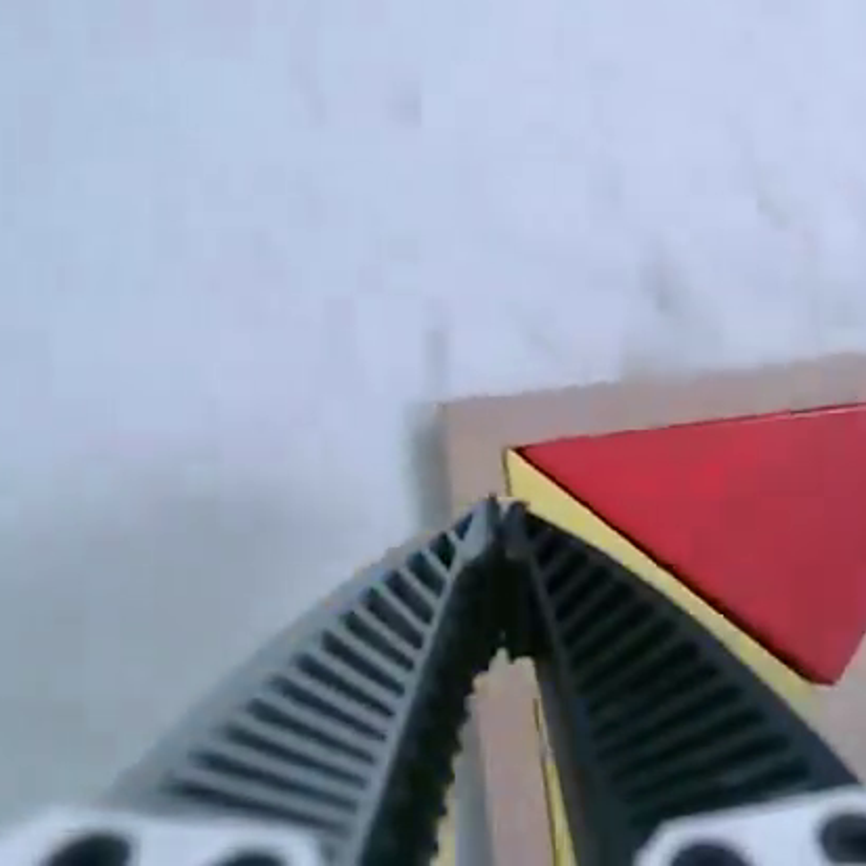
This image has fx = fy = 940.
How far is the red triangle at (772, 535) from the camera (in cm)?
15.7
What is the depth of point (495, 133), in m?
0.185
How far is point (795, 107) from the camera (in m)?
0.198
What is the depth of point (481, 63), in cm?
18.9
